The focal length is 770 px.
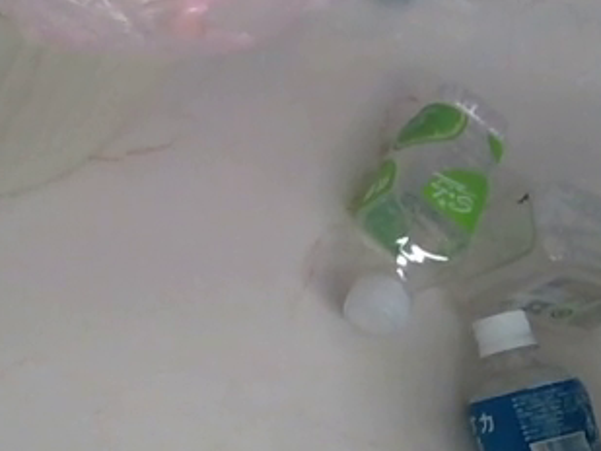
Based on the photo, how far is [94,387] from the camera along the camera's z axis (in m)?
0.35

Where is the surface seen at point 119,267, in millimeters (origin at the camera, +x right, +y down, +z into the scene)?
(-92, 21, 383)

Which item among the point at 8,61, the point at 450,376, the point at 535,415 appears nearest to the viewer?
the point at 8,61

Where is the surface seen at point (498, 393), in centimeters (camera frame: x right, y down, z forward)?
(10.6, 9.0, 42.9)

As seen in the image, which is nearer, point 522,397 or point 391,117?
point 522,397

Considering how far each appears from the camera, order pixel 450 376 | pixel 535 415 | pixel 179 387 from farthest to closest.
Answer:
pixel 450 376 → pixel 535 415 → pixel 179 387

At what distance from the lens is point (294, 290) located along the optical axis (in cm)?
42.8

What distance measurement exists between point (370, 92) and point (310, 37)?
0.05 metres

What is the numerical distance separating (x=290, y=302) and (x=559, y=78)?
326 millimetres

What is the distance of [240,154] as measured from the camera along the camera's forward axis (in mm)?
443

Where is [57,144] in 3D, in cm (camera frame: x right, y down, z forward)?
(-10.5, -3.5, 32.2)

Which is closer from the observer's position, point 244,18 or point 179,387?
point 244,18

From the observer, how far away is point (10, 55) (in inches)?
8.87

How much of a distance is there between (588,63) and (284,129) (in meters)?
0.31

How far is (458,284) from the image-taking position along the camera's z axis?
1.544 ft

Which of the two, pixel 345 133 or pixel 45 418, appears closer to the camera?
pixel 45 418

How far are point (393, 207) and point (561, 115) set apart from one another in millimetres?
237

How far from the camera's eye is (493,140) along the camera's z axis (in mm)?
467

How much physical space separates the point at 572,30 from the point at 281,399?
42.8cm

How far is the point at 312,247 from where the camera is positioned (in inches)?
17.49

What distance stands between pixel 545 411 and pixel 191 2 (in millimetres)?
301

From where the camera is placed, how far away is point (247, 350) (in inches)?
15.81

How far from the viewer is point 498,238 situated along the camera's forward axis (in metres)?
0.44
